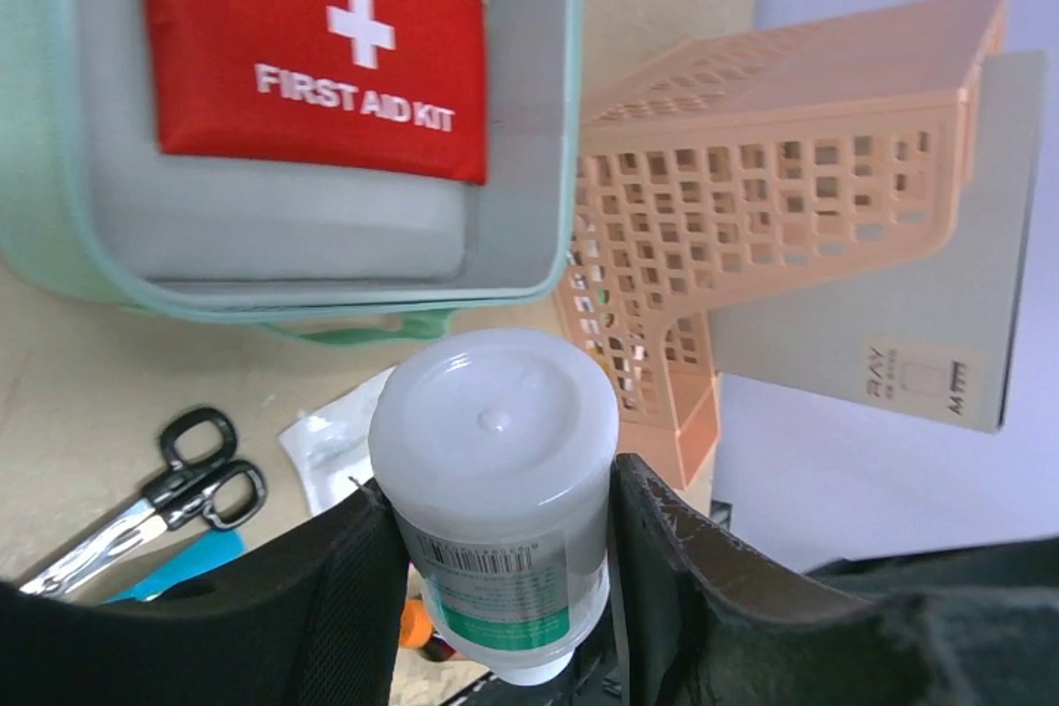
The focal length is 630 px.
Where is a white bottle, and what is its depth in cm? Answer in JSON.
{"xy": [493, 430], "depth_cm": 11.1}
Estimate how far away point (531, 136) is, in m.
0.38
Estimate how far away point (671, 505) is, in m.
0.11
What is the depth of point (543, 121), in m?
0.37
